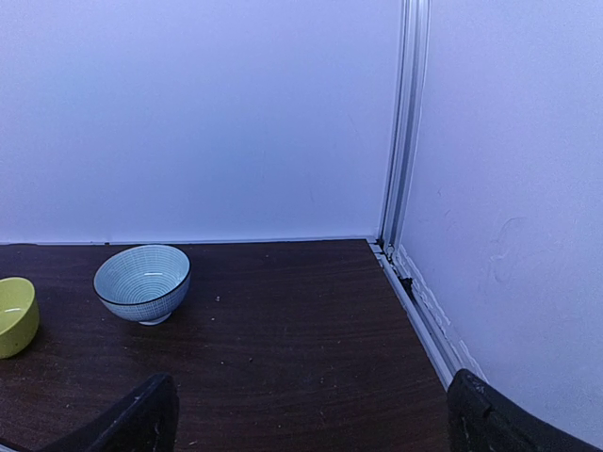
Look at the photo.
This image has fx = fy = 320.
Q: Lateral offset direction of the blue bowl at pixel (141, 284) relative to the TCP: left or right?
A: Left, that's it.
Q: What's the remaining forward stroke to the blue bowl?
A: Still 21.9 centimetres.
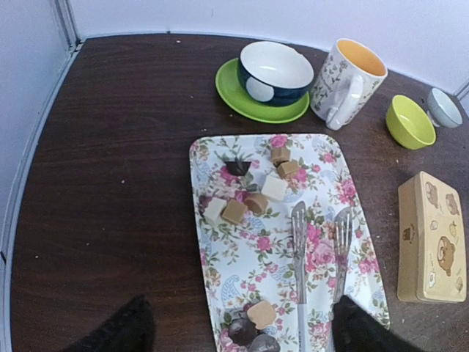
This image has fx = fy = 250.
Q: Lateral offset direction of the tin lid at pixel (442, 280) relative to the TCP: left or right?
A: Right, that's it.
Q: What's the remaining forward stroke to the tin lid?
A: Still 10.4 centimetres.
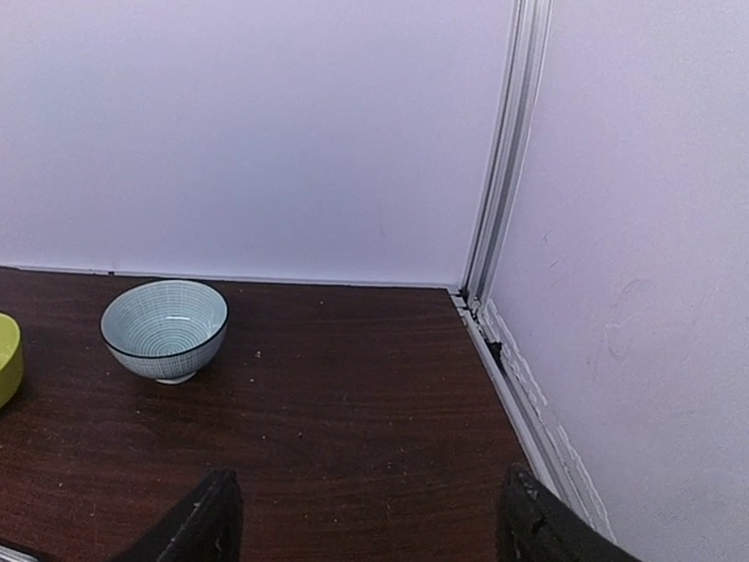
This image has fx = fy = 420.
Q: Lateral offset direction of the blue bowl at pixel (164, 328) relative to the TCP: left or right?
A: Left, that's it.
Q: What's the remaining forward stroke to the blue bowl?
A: Still 23.8 centimetres.
